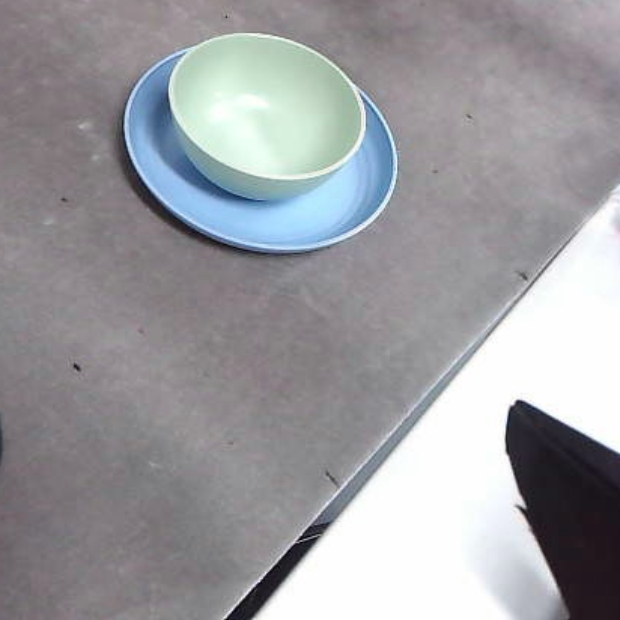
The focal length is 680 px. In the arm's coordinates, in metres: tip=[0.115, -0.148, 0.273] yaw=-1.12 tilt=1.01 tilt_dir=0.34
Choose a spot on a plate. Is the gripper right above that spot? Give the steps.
Plate: pixel (343, 208)
Where the gripper would land: below the image
Error right in the image ≈ 0.102 m
Error up in the image ≈ 0.274 m
Image right, in the arm's axes = (cos(yaw), sin(yaw)) = (cos(-1.12), sin(-1.12)) = (0.436, -0.900)
Image up, in the arm's axes = (-sin(yaw), cos(yaw)) = (0.900, 0.436)
Move = error right × image right + error up × image up = 0.102 × (0.436, -0.900) + 0.274 × (0.900, 0.436) = (0.291, 0.028) m
Goal = tip + move = (0.115, -0.148) + (0.291, 0.028) = (0.406, -0.120) m
Distance to move = √(0.291² + 0.028²) = 0.292 m
Lined up (within 0.02 m)? 0.292 ≥ 0.02, so no
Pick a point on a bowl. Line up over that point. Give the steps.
Bowl: pixel (265, 115)
Where the gripper would land: below the image
Error right in the image ≈ 0.044 m
Error up in the image ≈ 0.355 m
Image right, in the arm's axes = (cos(yaw), sin(yaw)) = (cos(-1.12), sin(-1.12)) = (0.436, -0.900)
Image up, in the arm's axes = (-sin(yaw), cos(yaw)) = (0.900, 0.436)
Move = error right × image right + error up × image up = 0.044 × (0.436, -0.900) + 0.355 × (0.900, 0.436) = (0.339, 0.115) m
Goal = tip + move = (0.115, -0.148) + (0.339, 0.115) = (0.454, -0.033) m
Distance to move = √(0.339² + 0.115²) = 0.358 m
Lined up to begin with (within 0.02 m)? 0.358 ≥ 0.02, so no
